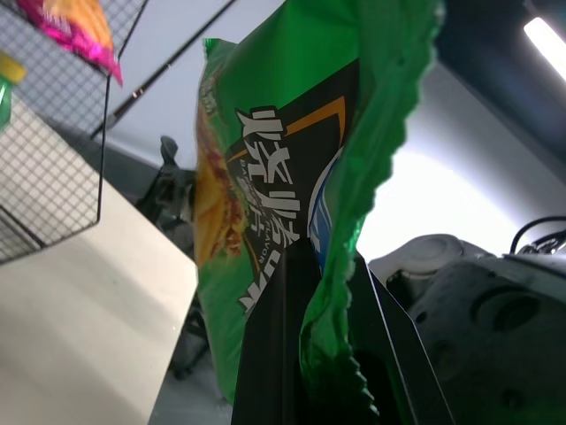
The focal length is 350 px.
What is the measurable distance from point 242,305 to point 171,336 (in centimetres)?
42.0

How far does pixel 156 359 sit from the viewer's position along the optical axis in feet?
1.444

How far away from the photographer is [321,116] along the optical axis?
0.082 meters

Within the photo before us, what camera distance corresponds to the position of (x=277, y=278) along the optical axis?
0.077 m

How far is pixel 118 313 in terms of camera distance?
45.0 centimetres

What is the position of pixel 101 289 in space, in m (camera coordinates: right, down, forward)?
(-0.240, 0.100, 0.459)

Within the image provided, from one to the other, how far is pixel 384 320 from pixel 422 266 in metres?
0.290

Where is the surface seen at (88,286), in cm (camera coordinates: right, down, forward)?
(-24.9, 9.2, 44.3)

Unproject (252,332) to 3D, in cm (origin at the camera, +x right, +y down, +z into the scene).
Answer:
(-0.6, 2.4, 7.0)

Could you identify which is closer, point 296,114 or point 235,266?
point 296,114

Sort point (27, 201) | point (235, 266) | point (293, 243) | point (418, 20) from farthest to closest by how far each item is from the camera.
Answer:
point (27, 201), point (235, 266), point (293, 243), point (418, 20)

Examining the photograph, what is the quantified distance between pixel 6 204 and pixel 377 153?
0.514 m

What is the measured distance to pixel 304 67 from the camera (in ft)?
0.276

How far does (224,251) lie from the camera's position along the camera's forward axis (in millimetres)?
164

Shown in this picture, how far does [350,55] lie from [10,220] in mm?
485

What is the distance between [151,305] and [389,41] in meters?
0.540

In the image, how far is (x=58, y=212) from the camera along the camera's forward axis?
1.694 ft

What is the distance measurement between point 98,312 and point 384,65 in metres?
0.455

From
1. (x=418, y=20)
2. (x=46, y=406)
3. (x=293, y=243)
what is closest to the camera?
(x=418, y=20)

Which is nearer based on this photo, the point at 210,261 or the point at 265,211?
the point at 265,211

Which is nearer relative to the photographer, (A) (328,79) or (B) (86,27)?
(A) (328,79)

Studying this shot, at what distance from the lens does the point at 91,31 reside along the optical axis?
0.325 m

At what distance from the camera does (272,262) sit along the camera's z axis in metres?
0.117
